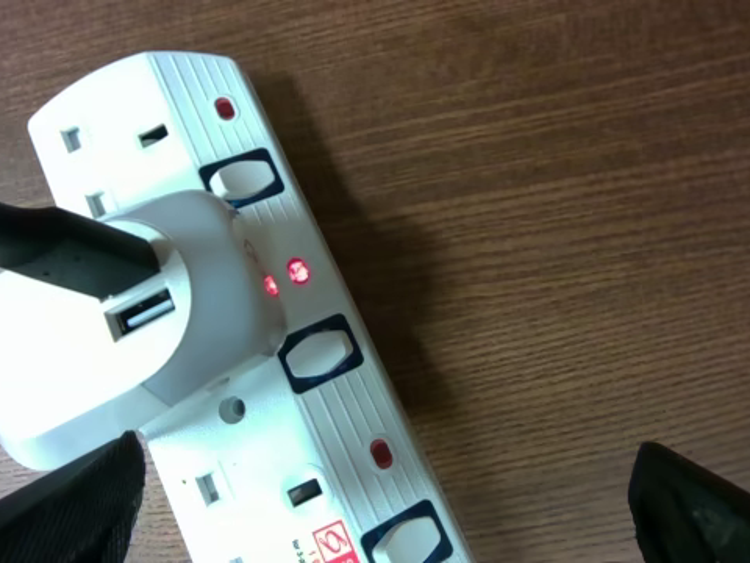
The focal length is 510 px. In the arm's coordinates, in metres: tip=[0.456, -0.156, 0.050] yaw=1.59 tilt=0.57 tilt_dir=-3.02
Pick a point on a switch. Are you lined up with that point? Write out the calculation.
Switch: at (324, 349)
Spot straight below the gripper: (397, 432)
Error right in the image ≈ -0.020 m
Error up in the image ≈ 0.021 m
Image right, in the arm's axes = (cos(yaw), sin(yaw)) = (cos(1.59), sin(1.59)) = (-0.019, 1.000)
Image up, in the arm's axes = (-sin(yaw), cos(yaw)) = (-1.000, -0.019)
Move = error right · image right + error up · image up = -0.020 · (-0.019, 1.000) + 0.021 · (-1.000, -0.019) = (-0.021, -0.020) m
Goal = tip + move = (0.456, -0.156) + (-0.021, -0.020) = (0.435, -0.176) m
Length of the move = √((-0.021)² + (-0.020)²) = 0.029 m
Lined up (within 0.02 m)? 0.029 ≥ 0.02, so no
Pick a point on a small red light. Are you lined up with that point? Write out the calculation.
Small red light: at (224, 103)
Spot straight below the gripper: (397, 432)
Error right in the image ≈ -0.052 m
Error up in the image ≈ 0.093 m
Image right, in the arm's axes = (cos(yaw), sin(yaw)) = (cos(1.59), sin(1.59)) = (-0.019, 1.000)
Image up, in the arm's axes = (-sin(yaw), cos(yaw)) = (-1.000, -0.019)
Move = error right · image right + error up · image up = -0.052 · (-0.019, 1.000) + 0.093 · (-1.000, -0.019) = (-0.092, -0.054) m
Goal = tip + move = (0.456, -0.156) + (-0.092, -0.054) = (0.364, -0.210) m
Length of the move = √((-0.092)² + (-0.054)²) = 0.107 m
Lined up (within 0.02 m)? 0.107 ≥ 0.02, so no
